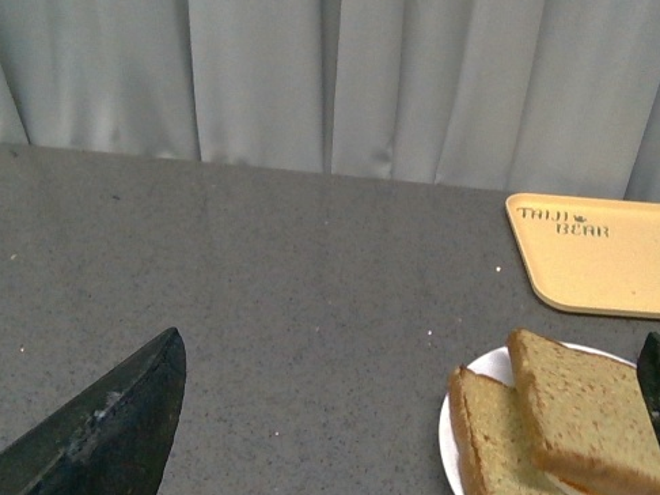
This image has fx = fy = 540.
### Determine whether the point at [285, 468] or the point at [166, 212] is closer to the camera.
the point at [285, 468]

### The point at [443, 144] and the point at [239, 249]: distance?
298 millimeters

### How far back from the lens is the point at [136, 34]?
687 millimeters

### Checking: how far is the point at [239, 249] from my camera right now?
595 millimeters

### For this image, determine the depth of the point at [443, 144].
698 millimeters

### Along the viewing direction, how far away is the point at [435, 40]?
631 millimeters

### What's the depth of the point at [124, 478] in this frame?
79 millimeters

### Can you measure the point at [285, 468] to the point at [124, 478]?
313 millimeters

